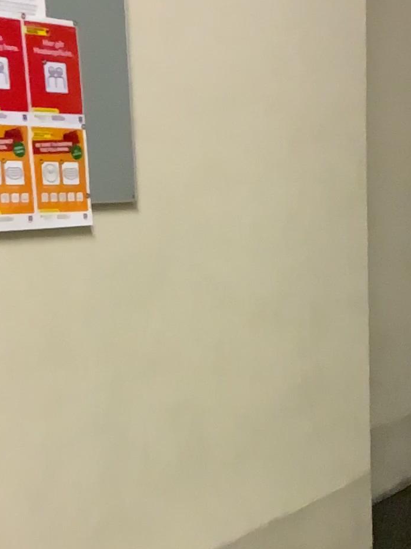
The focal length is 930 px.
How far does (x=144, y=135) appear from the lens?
2221 millimetres

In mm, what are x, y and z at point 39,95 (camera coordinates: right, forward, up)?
(-338, 1948, 363)

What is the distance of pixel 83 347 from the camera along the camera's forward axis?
82.2 inches

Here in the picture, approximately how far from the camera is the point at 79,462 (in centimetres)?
209

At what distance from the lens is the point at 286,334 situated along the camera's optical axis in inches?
107

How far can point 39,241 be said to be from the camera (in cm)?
199

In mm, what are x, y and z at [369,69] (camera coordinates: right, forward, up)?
(614, 3509, 764)

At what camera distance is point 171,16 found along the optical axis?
2.28 meters

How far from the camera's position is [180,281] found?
2341mm

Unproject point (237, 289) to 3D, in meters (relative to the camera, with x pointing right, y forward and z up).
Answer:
(0.09, 2.53, -0.04)

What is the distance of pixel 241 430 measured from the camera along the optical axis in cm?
256

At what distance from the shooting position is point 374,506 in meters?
3.61
